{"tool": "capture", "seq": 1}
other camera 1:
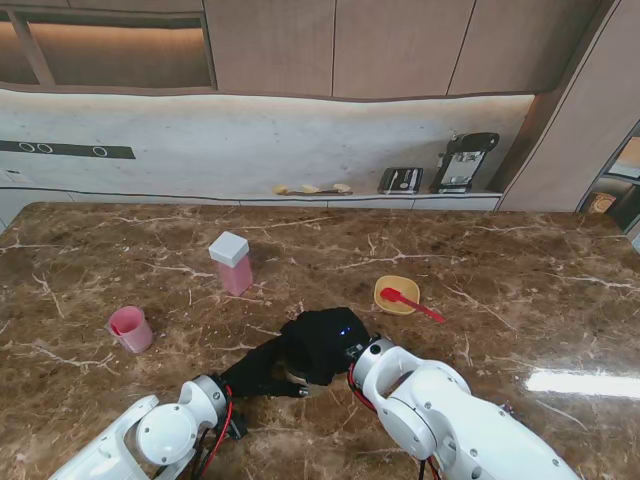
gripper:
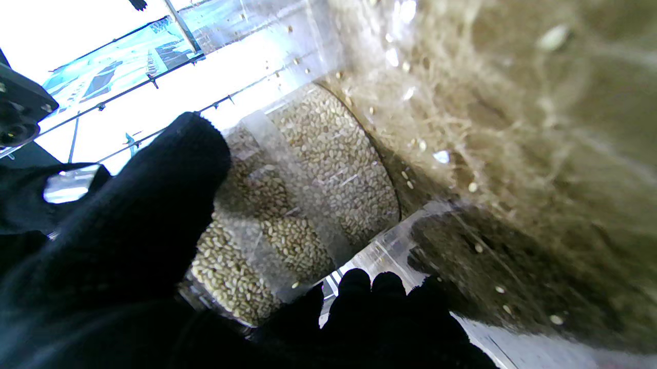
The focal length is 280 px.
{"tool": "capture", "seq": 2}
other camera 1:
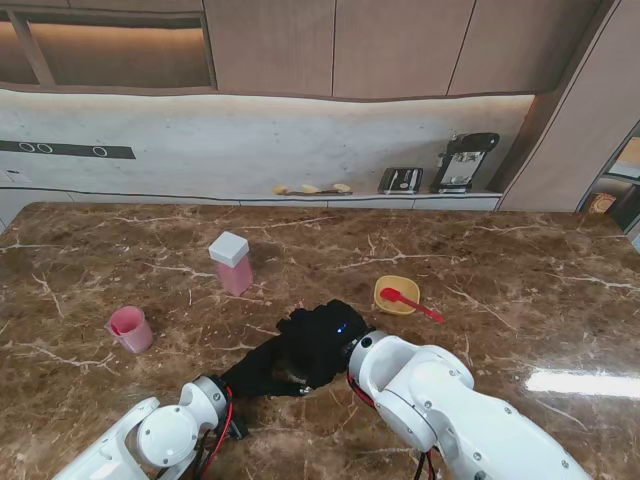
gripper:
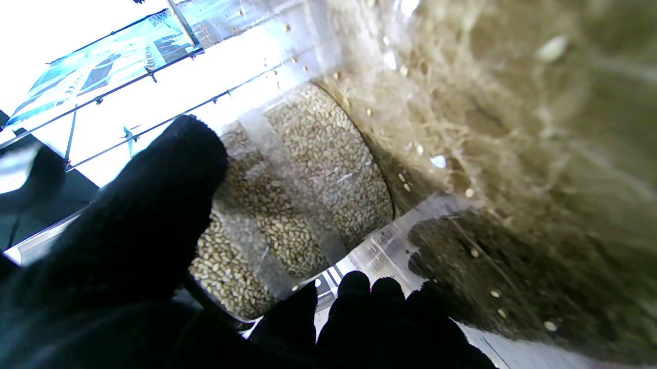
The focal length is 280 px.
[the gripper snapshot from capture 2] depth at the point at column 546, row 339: 74 mm
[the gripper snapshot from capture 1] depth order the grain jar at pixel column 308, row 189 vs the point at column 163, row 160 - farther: the grain jar at pixel column 308, row 189
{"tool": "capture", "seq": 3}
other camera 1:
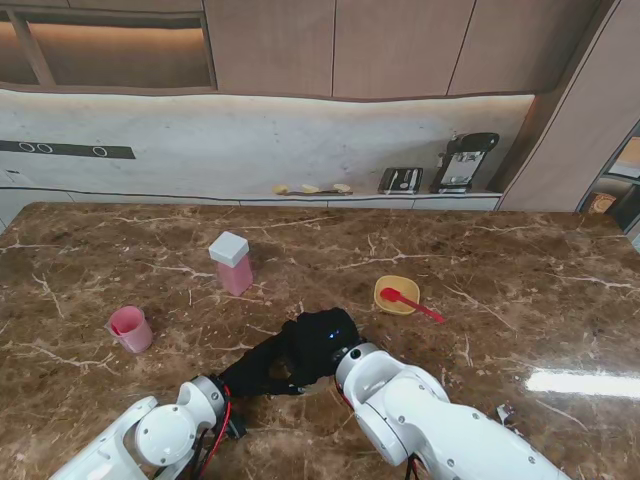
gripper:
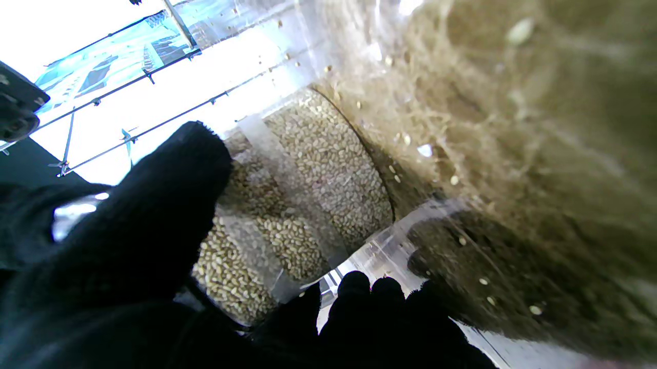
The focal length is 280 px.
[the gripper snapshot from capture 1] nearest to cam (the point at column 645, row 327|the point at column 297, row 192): the point at column 645, row 327
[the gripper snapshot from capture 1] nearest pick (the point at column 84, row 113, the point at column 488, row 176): the point at column 488, row 176
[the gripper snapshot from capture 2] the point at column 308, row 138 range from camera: 104 mm
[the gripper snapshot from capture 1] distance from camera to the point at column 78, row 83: 2494 mm
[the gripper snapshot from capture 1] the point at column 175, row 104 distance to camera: 2363 mm
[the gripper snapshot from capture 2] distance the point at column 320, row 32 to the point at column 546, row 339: 111 mm
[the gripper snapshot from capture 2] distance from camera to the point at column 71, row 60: 2583 mm
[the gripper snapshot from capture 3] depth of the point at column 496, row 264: 75 mm
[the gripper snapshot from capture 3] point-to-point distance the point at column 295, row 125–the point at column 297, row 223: 35 mm
